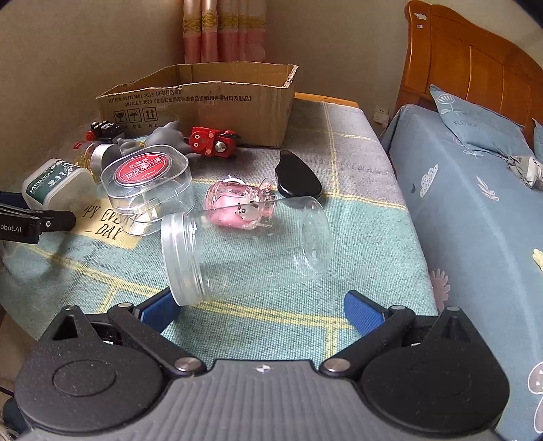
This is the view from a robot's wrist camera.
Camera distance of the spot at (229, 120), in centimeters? 26.4 cm.
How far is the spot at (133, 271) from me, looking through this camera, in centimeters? 16.4 cm.
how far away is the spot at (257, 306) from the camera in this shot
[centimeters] 15.1 cm.
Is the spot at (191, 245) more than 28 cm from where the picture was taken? No.
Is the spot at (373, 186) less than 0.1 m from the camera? No.
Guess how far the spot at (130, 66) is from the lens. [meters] 0.483 m.
